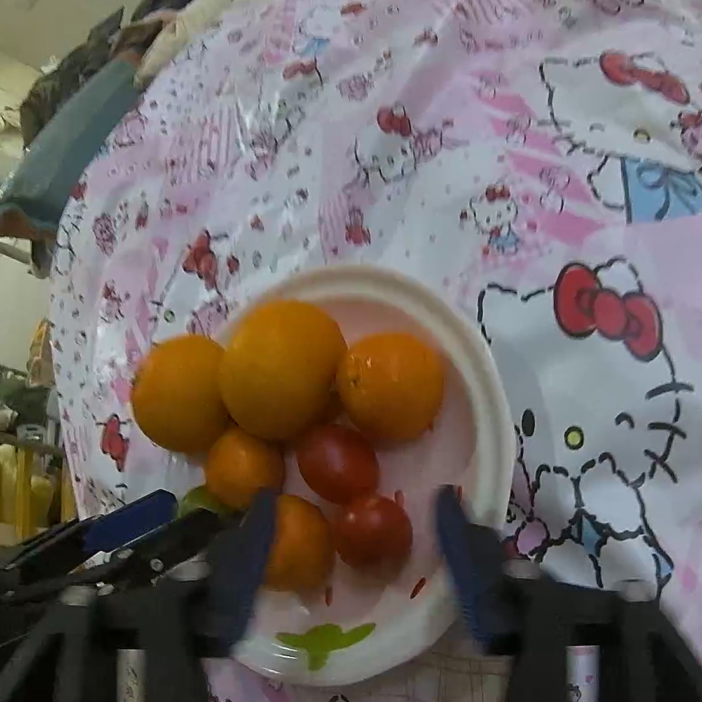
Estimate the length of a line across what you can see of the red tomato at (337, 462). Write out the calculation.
True size ≈ 3.2 cm
Edge pixels: (302, 476), (373, 448)
Apparent size = √((373 - 302)² + (476 - 448)²) = 76 px
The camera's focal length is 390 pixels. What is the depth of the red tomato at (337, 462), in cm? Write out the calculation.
Depth = focal length · true size / apparent size = 390 · 3.2 / 76 = 16.4 cm
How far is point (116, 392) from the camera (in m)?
0.28
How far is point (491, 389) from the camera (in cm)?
13.1
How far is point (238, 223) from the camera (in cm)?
25.2
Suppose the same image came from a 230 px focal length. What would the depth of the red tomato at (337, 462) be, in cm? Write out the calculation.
Depth = focal length · true size / apparent size = 230 · 3.2 / 76 = 9.7 cm
